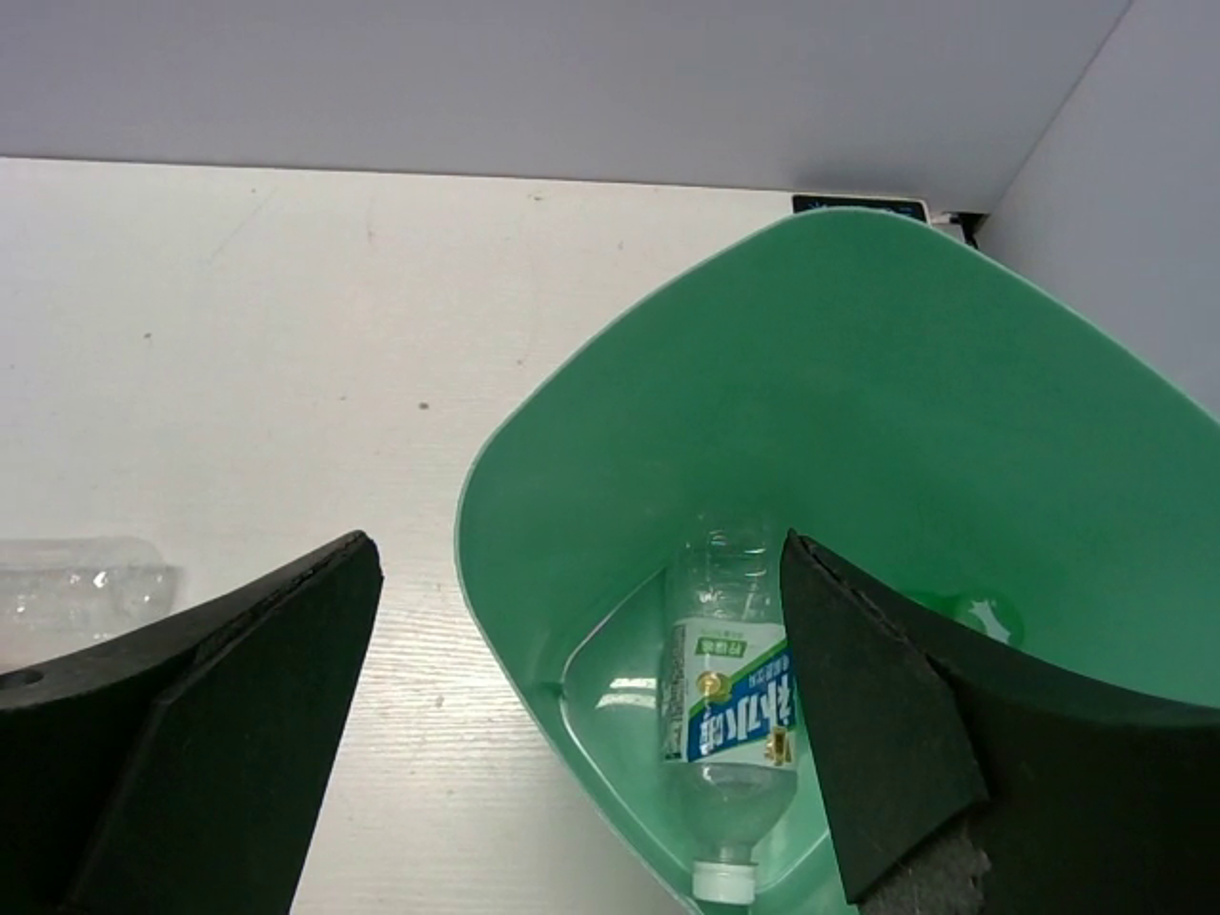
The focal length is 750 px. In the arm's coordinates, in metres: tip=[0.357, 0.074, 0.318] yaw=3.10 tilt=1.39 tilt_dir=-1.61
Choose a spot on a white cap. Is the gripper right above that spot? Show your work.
White cap: at (717, 881)
Spot straight below the gripper: (584, 757)
Error right in the picture ≈ 0.068 m
Error up in the picture ≈ -0.059 m
Picture right, in the arm's axes = (cos(yaw), sin(yaw)) = (cos(3.10), sin(3.10)) = (-0.999, 0.042)
Picture up, in the arm's axes = (-sin(yaw), cos(yaw)) = (-0.042, -0.999)
Move = error right × picture right + error up × picture up = 0.068 × (-0.999, 0.042) + (-0.059) × (-0.042, -0.999) = (-0.065, 0.062) m
Goal = tip + move = (0.357, 0.074) + (-0.065, 0.062) = (0.292, 0.136) m
Length of the move = √((-0.065)² + 0.062²) = 0.090 m
Lined up (within 0.02 m)? 0.090 ≥ 0.02, so no
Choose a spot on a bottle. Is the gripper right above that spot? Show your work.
Bottle: at (727, 677)
Spot straight below the gripper: (584, 757)
Error right in the picture ≈ 0.070 m
Error up in the picture ≈ 0.030 m
Picture right, in the arm's axes = (cos(yaw), sin(yaw)) = (cos(3.10), sin(3.10)) = (-0.999, 0.042)
Picture up, in the arm's axes = (-sin(yaw), cos(yaw)) = (-0.042, -0.999)
Move = error right × picture right + error up × picture up = 0.070 × (-0.999, 0.042) + 0.030 × (-0.042, -0.999) = (-0.071, -0.027) m
Goal = tip + move = (0.357, 0.074) + (-0.071, -0.027) = (0.286, 0.047) m
Length of the move = √((-0.071)² + (-0.027)²) = 0.076 m
Lined up (within 0.02 m)? 0.076 ≥ 0.02, so no
